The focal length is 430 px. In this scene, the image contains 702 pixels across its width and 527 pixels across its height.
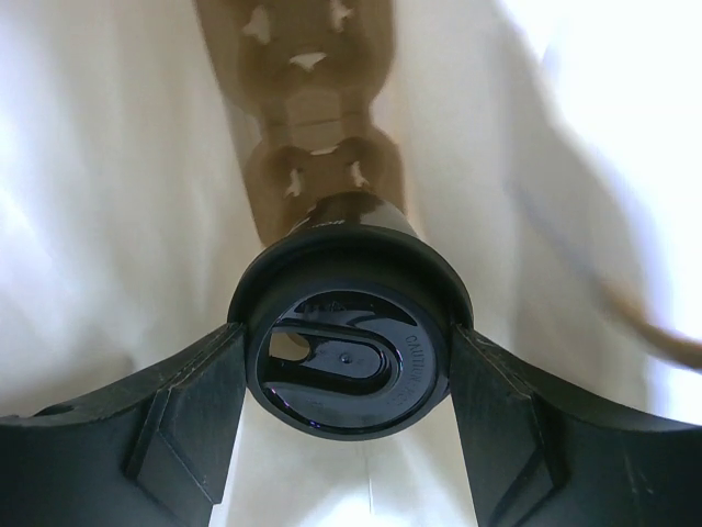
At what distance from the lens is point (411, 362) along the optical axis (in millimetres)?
136

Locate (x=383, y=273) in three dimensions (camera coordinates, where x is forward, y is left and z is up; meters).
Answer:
(0.128, -0.010, -0.004)

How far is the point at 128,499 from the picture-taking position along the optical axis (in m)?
0.07

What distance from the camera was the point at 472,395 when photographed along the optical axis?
0.380 feet

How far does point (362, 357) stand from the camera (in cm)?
13.9

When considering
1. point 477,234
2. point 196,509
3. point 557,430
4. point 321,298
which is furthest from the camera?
point 477,234

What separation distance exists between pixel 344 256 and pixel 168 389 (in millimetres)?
63

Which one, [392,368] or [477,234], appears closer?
[392,368]

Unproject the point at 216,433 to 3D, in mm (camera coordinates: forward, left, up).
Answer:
(111, 34, -44)

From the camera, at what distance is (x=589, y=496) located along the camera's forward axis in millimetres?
60

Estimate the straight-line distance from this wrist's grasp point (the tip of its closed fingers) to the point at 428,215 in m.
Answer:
0.11

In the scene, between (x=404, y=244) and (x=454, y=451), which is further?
(x=454, y=451)

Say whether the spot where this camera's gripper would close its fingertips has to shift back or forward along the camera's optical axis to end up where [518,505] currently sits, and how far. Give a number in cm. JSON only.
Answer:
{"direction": "back", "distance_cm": 6.4}

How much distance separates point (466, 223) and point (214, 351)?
0.16 meters

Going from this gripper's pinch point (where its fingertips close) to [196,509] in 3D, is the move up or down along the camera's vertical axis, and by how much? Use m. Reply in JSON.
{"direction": "down", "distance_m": 0.038}

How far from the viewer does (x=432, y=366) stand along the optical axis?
13.6cm

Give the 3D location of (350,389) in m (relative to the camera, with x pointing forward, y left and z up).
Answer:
(0.145, -0.001, -0.043)

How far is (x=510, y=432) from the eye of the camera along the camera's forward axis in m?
0.09

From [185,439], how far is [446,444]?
20.0 cm

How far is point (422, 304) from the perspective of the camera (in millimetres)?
128

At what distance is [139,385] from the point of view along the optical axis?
0.290 feet

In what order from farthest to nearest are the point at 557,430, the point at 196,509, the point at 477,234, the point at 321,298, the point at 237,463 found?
the point at 237,463 > the point at 477,234 > the point at 321,298 > the point at 196,509 > the point at 557,430

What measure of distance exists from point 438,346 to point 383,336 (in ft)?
0.06

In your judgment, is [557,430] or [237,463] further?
[237,463]

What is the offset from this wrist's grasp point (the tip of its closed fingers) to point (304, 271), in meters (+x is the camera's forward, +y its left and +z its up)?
(-0.019, 0.010, 0.016)

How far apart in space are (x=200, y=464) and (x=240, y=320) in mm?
51

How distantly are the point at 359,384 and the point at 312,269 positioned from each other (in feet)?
0.14
